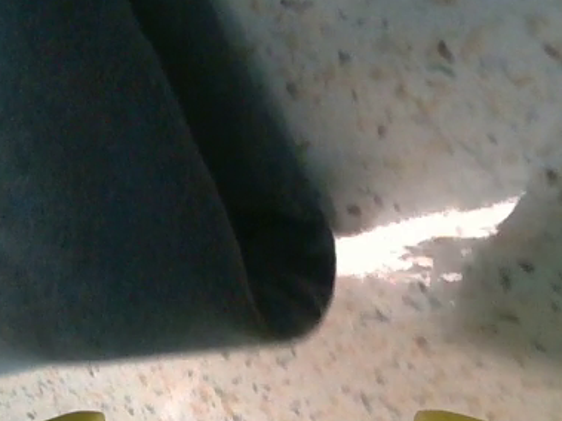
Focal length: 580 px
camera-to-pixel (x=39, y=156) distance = 0.088 metres
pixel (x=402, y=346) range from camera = 0.107 metres
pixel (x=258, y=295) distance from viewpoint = 0.089 metres
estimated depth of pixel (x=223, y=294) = 0.087 metres
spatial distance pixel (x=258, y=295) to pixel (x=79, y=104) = 0.039 metres
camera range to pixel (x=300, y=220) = 0.098 metres
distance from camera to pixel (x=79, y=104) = 0.085 metres
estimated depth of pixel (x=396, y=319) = 0.104 metres
